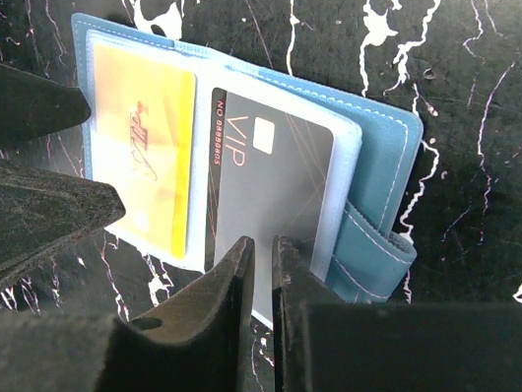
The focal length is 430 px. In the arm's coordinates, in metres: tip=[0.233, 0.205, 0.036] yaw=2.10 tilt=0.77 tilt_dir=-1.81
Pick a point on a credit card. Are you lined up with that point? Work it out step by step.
Credit card: at (145, 89)
Where the gripper would land if it went straight down: (297, 221)
Error right in the picture: about -0.062 m
Error up in the picture: about 0.048 m
Picture right, in the arm's axes = (cos(yaw), sin(yaw)) = (cos(2.10), sin(2.10)) = (-0.505, 0.863)
Picture up, in the arm's axes = (-sin(yaw), cos(yaw)) = (-0.863, -0.505)
Move = error right * picture right + error up * picture up = -0.062 * (-0.505, 0.863) + 0.048 * (-0.863, -0.505) = (-0.010, -0.078) m
Goal = tip + move = (0.233, 0.205) + (-0.010, -0.078) = (0.223, 0.127) m
Length of the move = sqrt((-0.010)^2 + (-0.078)^2) = 0.079 m
Lined up (within 0.02 m)? 0.079 >= 0.02, so no
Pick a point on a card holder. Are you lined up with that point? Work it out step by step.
Card holder: at (373, 254)
Where the gripper would land if it went straight down: (297, 221)
Error right in the picture: about 0.038 m
Error up in the picture: about 0.004 m
Picture right, in the arm's axes = (cos(yaw), sin(yaw)) = (cos(2.10), sin(2.10)) = (-0.505, 0.863)
Picture up, in the arm's axes = (-sin(yaw), cos(yaw)) = (-0.863, -0.505)
Move = error right * picture right + error up * picture up = 0.038 * (-0.505, 0.863) + 0.004 * (-0.863, -0.505) = (-0.023, 0.031) m
Goal = tip + move = (0.233, 0.205) + (-0.023, 0.031) = (0.210, 0.236) m
Length of the move = sqrt((-0.023)^2 + 0.031^2) = 0.039 m
Lined up (within 0.02 m)? 0.039 >= 0.02, so no
